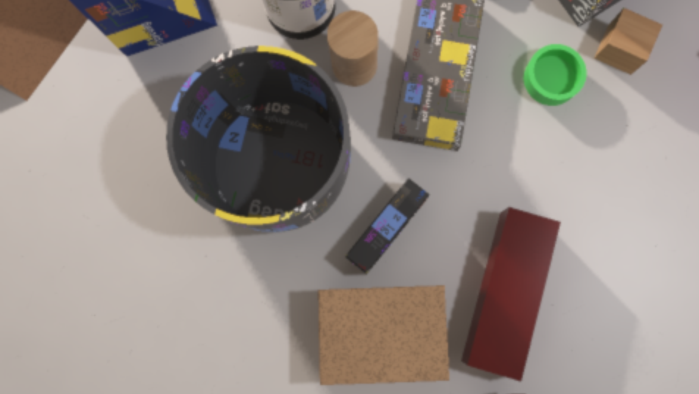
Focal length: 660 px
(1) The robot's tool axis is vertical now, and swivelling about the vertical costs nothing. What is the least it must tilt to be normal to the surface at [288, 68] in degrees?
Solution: Approx. 89°
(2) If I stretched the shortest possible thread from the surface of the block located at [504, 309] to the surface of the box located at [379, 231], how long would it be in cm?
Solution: Approx. 5.6 centimetres
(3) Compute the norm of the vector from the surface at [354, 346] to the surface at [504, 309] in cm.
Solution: Approx. 10.6 centimetres
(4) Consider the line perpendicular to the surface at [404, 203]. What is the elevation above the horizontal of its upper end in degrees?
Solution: Approx. 90°
